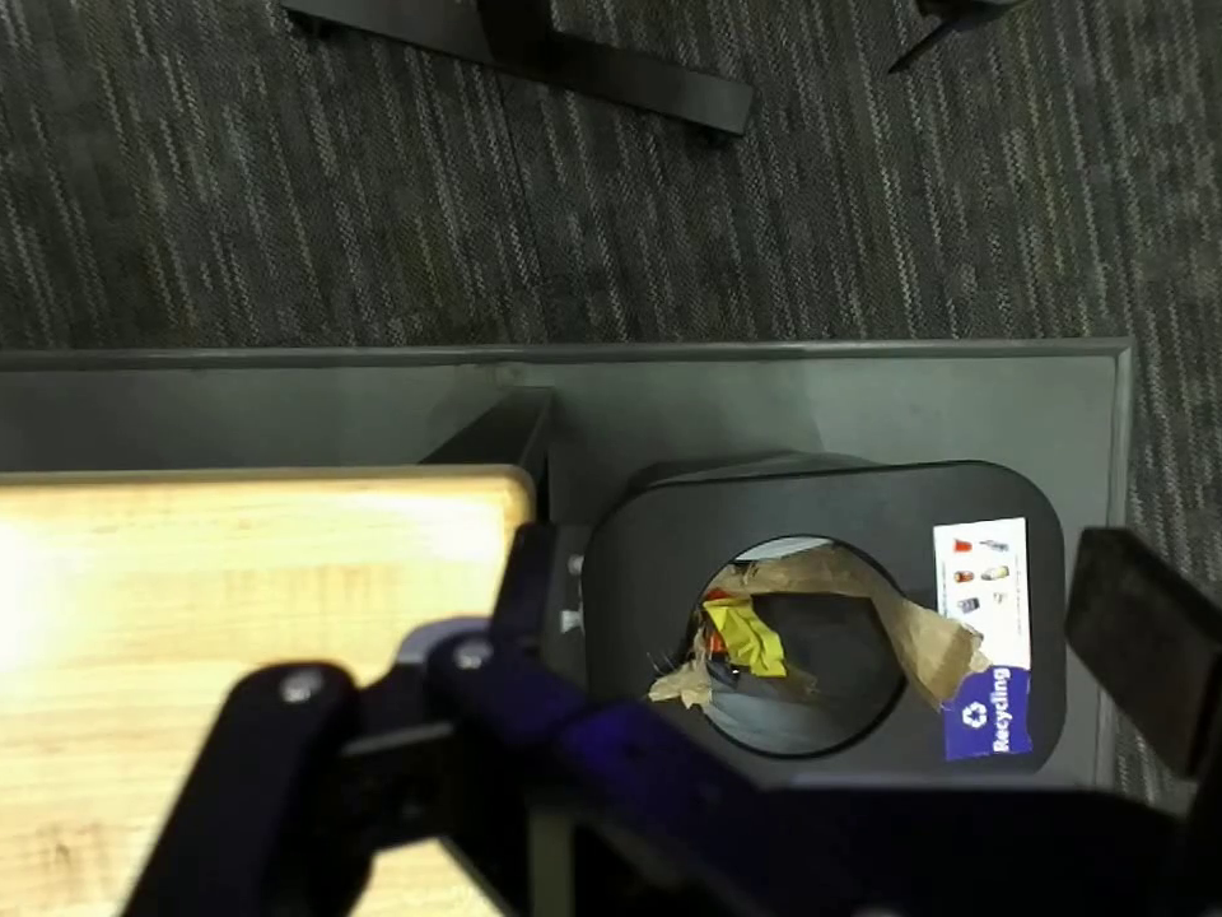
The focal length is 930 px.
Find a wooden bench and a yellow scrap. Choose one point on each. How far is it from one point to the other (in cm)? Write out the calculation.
Wooden bench: pixel (88, 573), depth: about 28.5 cm
Yellow scrap: pixel (747, 638), depth: about 90.9 cm
Difference across the image: about 30.3 cm
Depth difference = 90.9 - 28.5 = 62.4 cm
Distance = sqrt(difference across the image^2 + depth difference^2) = sqrt(30.3^2 + 62.4^2) = 69.4 cm
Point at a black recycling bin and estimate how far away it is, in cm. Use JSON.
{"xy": [825, 501], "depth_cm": 78.7}
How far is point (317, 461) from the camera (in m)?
1.248
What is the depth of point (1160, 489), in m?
1.381
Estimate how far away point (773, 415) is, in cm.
129.6
